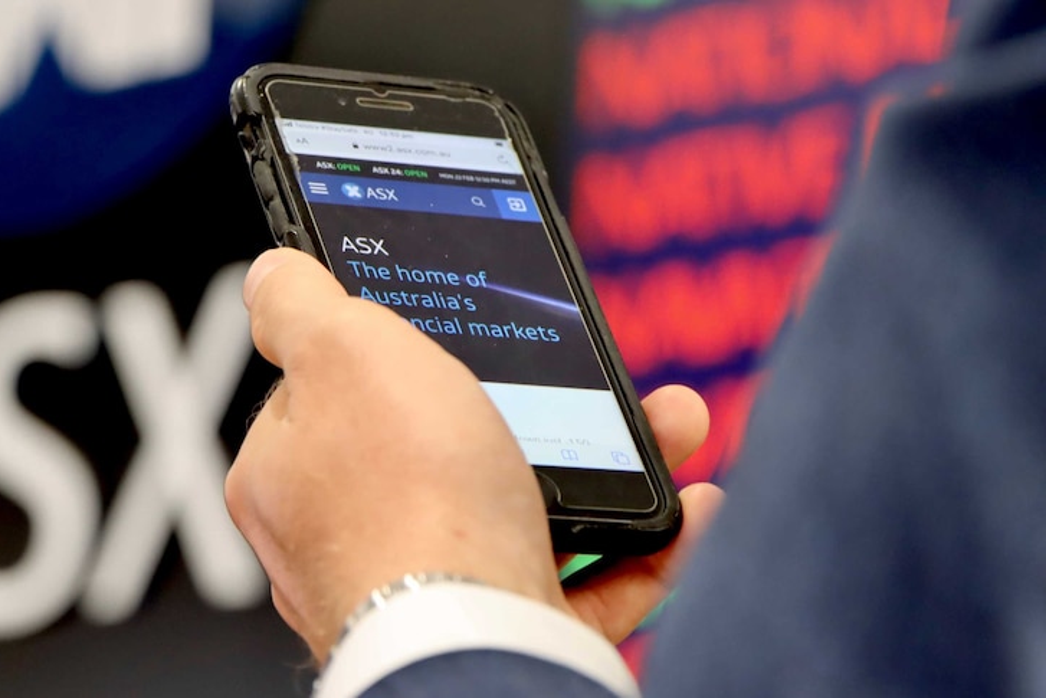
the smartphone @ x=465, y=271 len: 0.147 metres
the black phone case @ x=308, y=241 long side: 0.145 metres
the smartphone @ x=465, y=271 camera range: 0.519 metres
